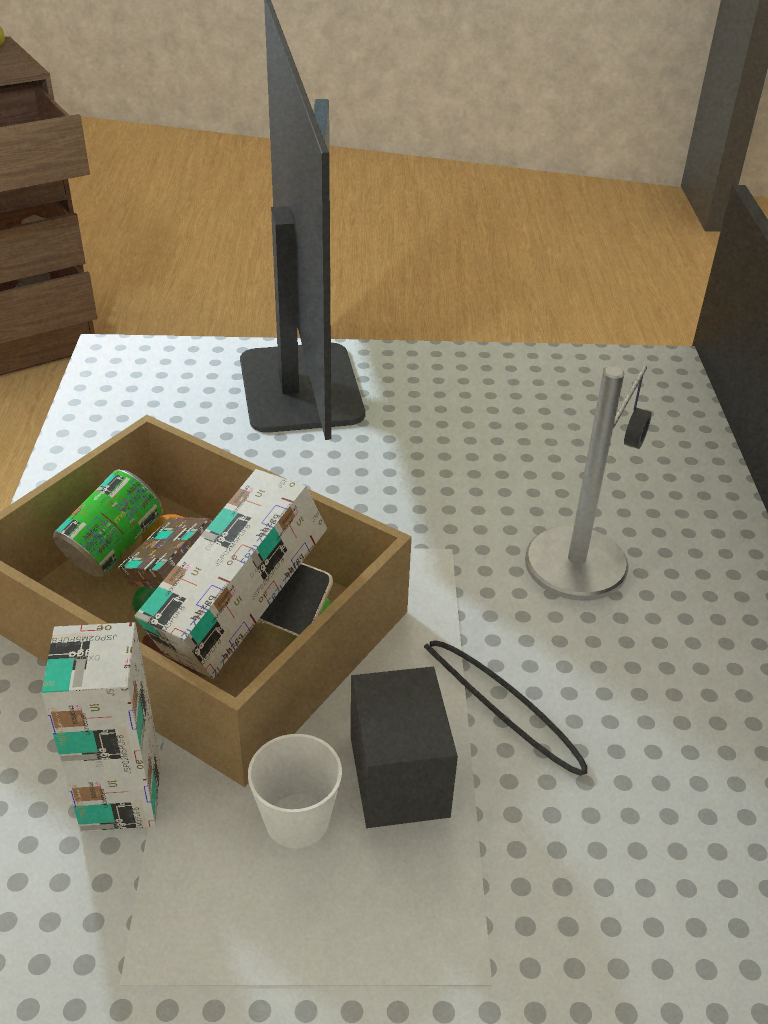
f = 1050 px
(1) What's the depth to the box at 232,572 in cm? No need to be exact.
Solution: Around 105 centimetres.
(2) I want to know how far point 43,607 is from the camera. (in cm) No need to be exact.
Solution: Around 110 centimetres.
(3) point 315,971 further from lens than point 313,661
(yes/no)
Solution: No.
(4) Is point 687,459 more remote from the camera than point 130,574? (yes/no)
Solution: Yes.
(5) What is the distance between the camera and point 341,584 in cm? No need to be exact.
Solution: Around 128 centimetres.
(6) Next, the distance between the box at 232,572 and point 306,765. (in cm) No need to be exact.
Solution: Around 20 centimetres.
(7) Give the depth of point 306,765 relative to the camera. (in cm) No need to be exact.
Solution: Around 103 centimetres.
